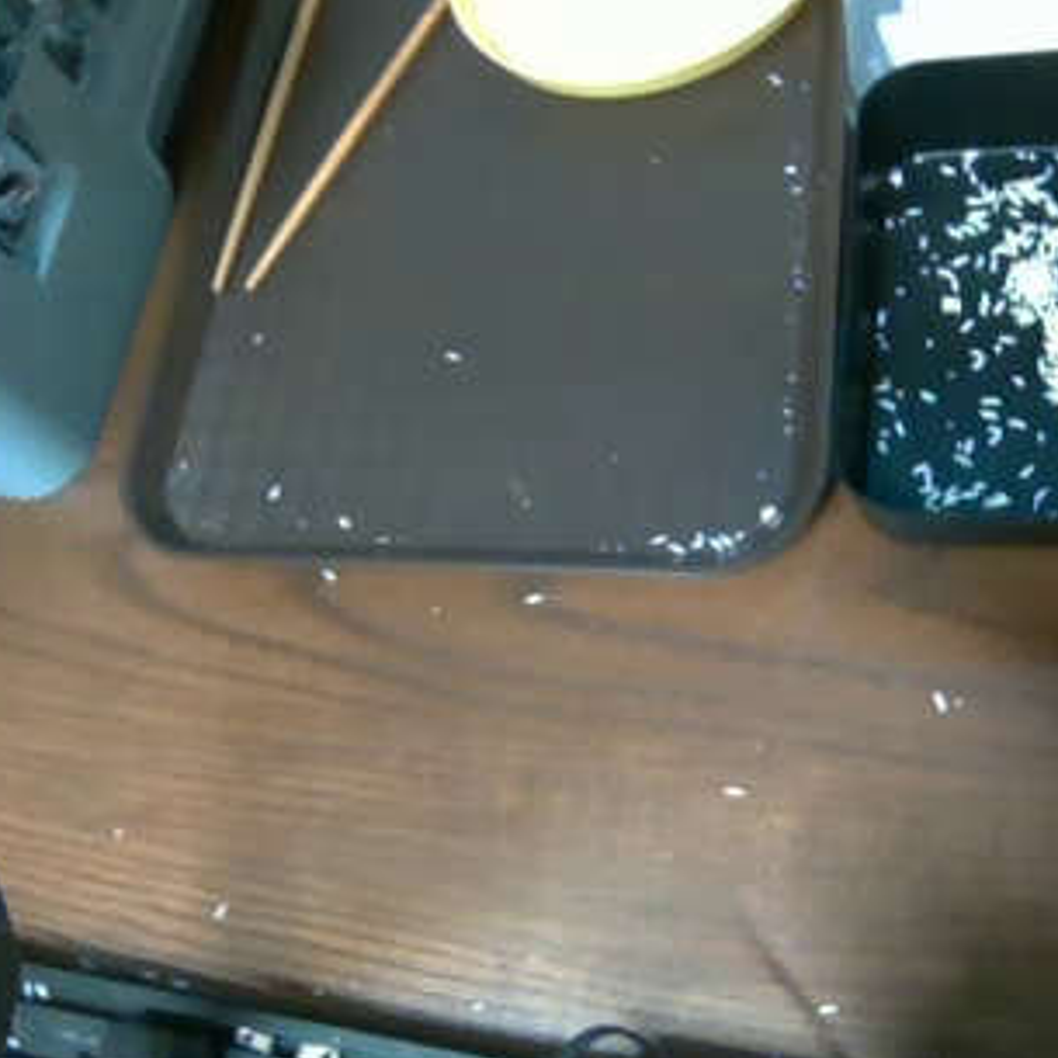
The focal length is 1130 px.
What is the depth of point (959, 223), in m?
0.429
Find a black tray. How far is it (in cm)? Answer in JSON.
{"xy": [574, 241], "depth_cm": 47.9}
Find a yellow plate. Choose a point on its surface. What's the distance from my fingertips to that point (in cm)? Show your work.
Where the fingertips would meet: pixel (549, 974), depth ~ 9.5 cm
Yellow plate: pixel (605, 15), depth ~ 51.5 cm
Forward = object depth - fingertip depth = 51.5 - 9.5 = 42.0 cm
Right of the fingertips ~ 2.5 cm
Down from the fingertips ~ -28.5 cm
Distance = sqrt(forward**2 + right**2 + down**2) = sqrt(42.0**2 + 2.5**2 + (-28.5)**2) = 50.8 cm
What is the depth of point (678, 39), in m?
0.495
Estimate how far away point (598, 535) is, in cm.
42.6
